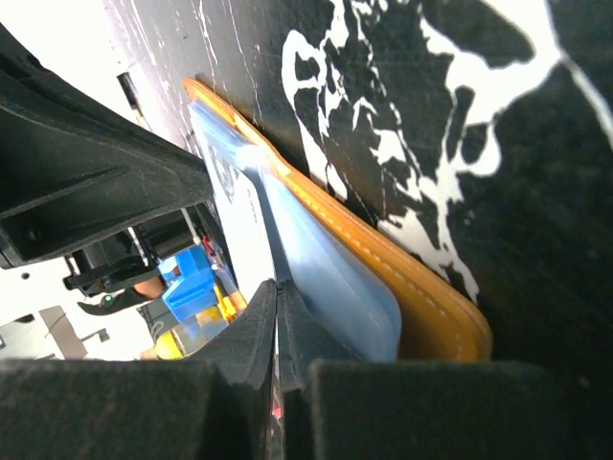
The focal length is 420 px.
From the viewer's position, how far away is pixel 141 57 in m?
0.31

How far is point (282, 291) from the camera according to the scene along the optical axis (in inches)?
5.17

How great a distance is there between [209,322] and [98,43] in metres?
0.55

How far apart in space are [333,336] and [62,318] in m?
1.11

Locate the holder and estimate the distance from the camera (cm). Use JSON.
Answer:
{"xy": [417, 292], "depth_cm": 7.2}

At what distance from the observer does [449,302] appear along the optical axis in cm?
6.6

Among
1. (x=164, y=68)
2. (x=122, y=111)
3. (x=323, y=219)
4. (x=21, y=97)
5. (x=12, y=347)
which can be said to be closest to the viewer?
(x=323, y=219)

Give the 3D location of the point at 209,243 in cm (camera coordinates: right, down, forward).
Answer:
(-10.8, 1.5, 45.4)

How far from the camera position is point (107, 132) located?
151 millimetres

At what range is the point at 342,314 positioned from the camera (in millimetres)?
102

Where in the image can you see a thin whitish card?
(244, 216)

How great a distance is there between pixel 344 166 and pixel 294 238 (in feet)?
0.12

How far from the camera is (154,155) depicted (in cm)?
15.9

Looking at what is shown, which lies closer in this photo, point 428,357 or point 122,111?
point 428,357

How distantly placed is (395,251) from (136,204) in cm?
12.8

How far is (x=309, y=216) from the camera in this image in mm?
102

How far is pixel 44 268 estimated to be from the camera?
0.38 metres

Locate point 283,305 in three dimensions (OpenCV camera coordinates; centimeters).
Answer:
(-0.7, 2.1, 11.8)

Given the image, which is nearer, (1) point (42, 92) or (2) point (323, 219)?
(2) point (323, 219)

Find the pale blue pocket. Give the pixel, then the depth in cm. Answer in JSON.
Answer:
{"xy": [335, 278], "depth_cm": 9.9}
